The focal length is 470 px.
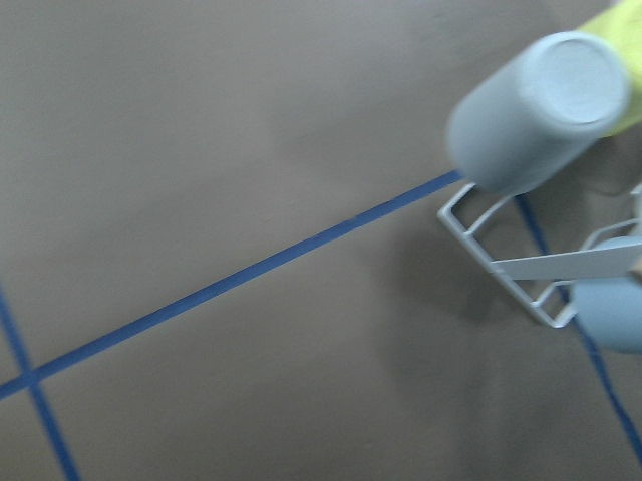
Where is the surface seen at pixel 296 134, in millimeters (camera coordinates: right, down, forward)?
(-20, -88, 378)

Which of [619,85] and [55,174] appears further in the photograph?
[55,174]

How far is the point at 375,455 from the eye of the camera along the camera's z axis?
0.362 meters

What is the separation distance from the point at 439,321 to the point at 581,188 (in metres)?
0.166

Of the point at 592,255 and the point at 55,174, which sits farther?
the point at 55,174

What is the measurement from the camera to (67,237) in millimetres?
358

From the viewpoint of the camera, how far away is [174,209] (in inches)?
14.39

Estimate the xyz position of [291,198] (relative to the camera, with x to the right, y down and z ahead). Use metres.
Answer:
(-0.024, -0.036, 0.373)

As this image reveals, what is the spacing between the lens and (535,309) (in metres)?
0.379

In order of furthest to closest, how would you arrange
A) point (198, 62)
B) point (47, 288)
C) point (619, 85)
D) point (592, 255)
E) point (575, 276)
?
point (198, 62)
point (47, 288)
point (575, 276)
point (592, 255)
point (619, 85)

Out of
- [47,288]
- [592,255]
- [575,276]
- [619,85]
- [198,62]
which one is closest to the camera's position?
[619,85]

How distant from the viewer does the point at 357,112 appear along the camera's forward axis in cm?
38.3

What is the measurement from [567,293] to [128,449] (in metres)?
0.367

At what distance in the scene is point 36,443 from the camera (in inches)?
13.53

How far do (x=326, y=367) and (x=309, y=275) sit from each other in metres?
0.073

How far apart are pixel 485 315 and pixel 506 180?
0.140 m

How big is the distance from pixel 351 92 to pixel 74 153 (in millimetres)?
225

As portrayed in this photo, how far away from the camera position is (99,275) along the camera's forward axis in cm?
35.7

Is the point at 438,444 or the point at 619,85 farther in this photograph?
the point at 438,444

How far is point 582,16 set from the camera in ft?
1.328

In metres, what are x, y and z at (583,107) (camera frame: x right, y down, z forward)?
(0.129, -0.067, 0.230)

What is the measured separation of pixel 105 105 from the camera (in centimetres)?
36.8

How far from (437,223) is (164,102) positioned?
241mm
